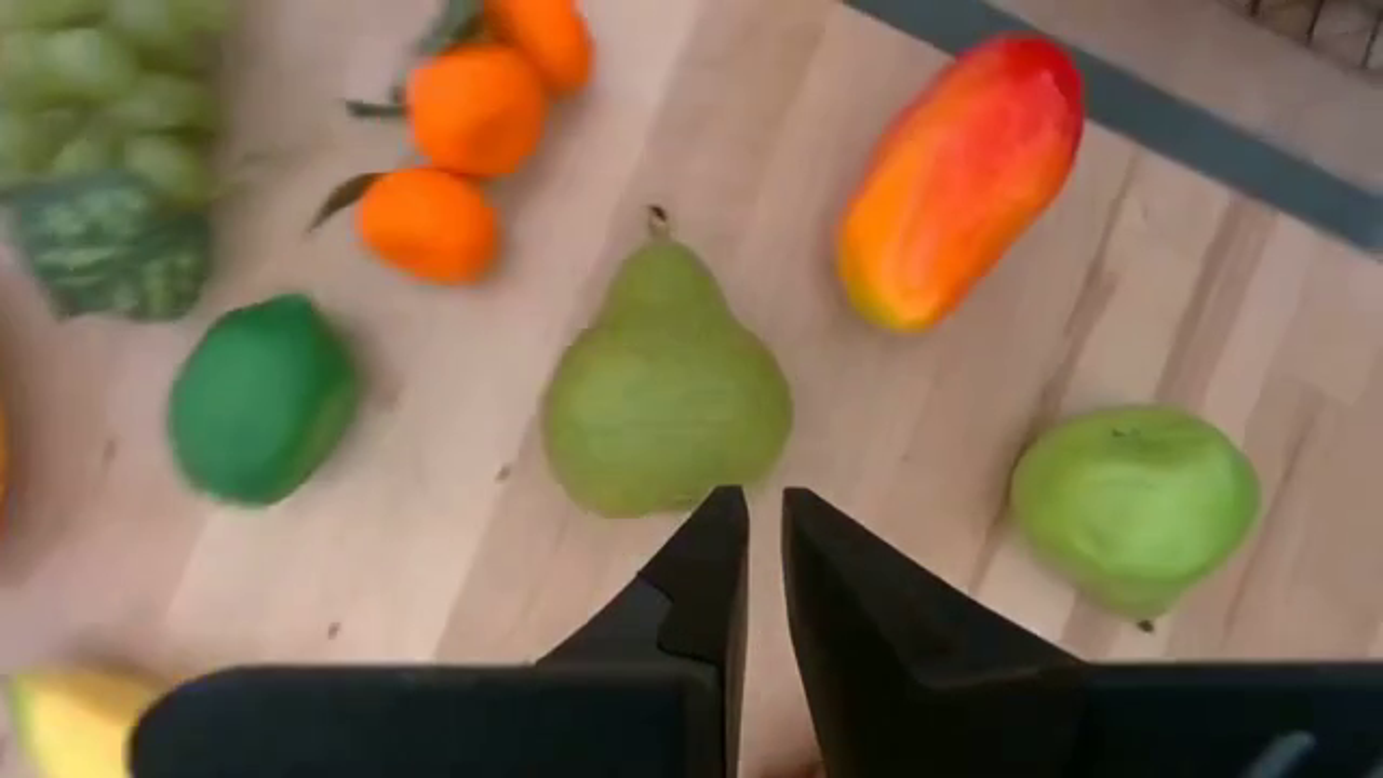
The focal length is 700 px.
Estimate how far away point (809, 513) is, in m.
0.093
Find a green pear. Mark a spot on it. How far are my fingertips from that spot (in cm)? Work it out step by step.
Where the fingertips would meet: pixel (762, 517), depth ~ 11.0 cm
Green pear: pixel (664, 398), depth ~ 19.9 cm
Forward = object depth - fingertip depth = 19.9 - 11.0 = 8.9 cm
Right of the fingertips ~ -1.9 cm
Down from the fingertips ~ -1.8 cm
Total distance = sqrt(forward**2 + right**2 + down**2) = sqrt(8.9**2 + (-1.9)**2 + (-1.8)**2) = 9.3 cm
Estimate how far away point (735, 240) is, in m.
0.271
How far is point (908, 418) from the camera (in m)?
0.280
